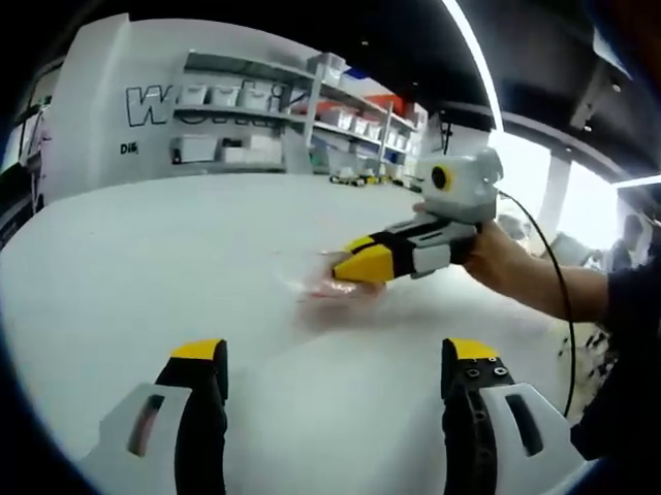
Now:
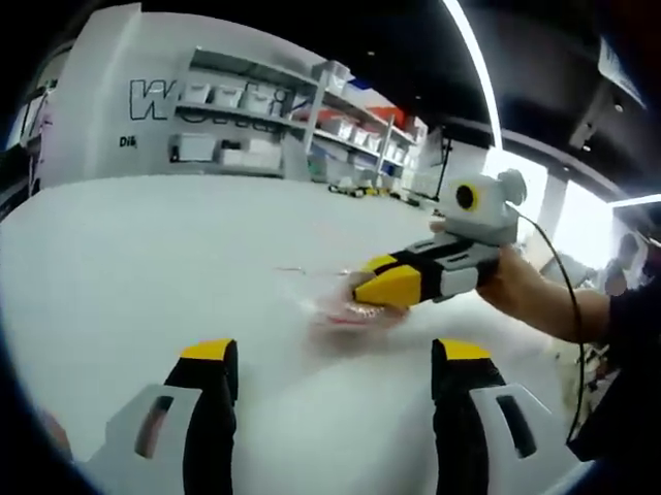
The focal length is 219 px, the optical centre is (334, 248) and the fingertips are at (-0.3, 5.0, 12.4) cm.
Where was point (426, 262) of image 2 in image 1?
[399, 241]
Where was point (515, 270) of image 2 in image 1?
[498, 248]
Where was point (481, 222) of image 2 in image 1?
[455, 201]
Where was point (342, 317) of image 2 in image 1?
[322, 292]
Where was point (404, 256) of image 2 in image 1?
[381, 236]
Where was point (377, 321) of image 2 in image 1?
[355, 296]
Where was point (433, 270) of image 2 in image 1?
[405, 248]
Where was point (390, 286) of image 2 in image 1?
[366, 264]
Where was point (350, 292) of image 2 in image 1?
[330, 270]
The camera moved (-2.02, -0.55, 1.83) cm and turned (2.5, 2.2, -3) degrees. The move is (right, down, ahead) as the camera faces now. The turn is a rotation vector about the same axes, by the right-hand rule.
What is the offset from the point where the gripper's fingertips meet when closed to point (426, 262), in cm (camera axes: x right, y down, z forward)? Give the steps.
Same point in image 1: (399, 241)
Lens distortion: too large to triangulate
Estimated depth ~ 15.9 cm
Right of the camera ~ 7.0 cm
Down from the camera ~ 1.1 cm
Offset = (right, down, depth) - fingertips = (7.0, 1.1, 15.9) - (-0.3, 5.0, 12.4) = (7.3, -3.9, 3.5) cm
Between the fingers? no
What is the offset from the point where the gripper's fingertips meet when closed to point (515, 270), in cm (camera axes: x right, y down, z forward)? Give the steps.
Same point in image 1: (498, 248)
Lens distortion: too large to triangulate
Estimated depth ~ 17.0 cm
Right of the camera ~ 18.9 cm
Down from the camera ~ 2.4 cm
Offset = (right, down, depth) - fingertips = (18.9, 2.4, 17.0) - (-0.3, 5.0, 12.4) = (19.2, -2.6, 4.6) cm
Between the fingers? no
